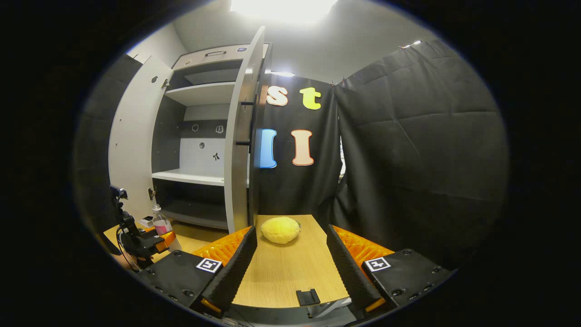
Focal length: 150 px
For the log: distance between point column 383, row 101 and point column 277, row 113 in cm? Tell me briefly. Best guess: 75.6 cm.
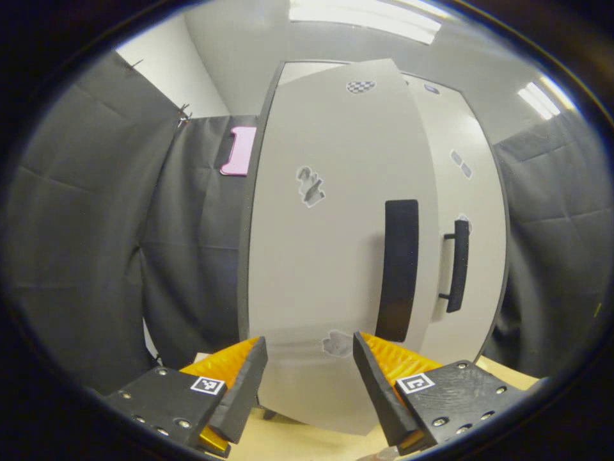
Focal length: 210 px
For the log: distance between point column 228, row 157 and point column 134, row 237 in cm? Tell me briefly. Best guess: 62.7 cm.
